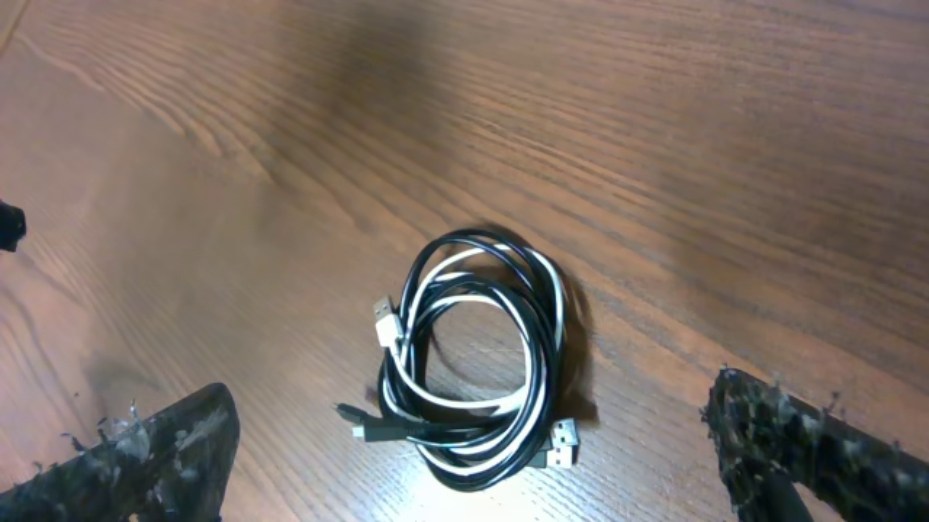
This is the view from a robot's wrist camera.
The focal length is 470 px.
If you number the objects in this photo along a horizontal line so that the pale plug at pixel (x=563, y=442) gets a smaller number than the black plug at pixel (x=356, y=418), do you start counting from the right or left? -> Right.
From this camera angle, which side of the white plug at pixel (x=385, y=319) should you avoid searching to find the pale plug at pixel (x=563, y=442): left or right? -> Left.
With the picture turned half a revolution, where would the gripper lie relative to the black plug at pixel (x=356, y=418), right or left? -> Left.
